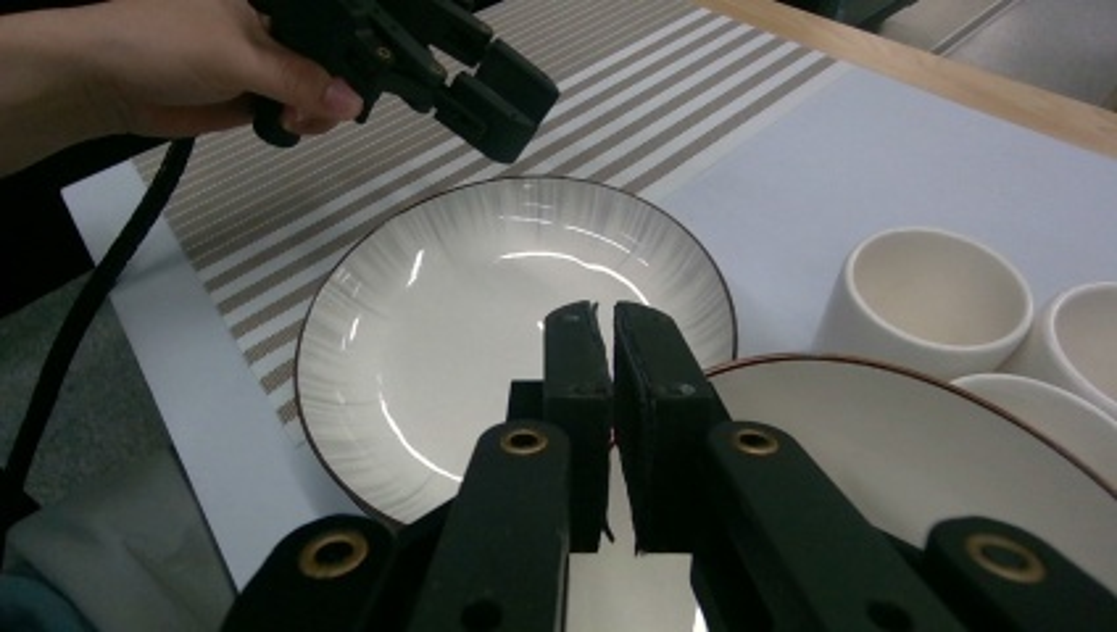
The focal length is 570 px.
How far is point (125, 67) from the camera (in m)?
0.246
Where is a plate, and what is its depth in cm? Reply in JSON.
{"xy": [435, 298], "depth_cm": 29.1}
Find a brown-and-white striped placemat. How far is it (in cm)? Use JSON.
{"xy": [673, 77], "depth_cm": 43.3}
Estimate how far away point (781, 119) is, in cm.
39.0
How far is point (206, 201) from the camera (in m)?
0.384
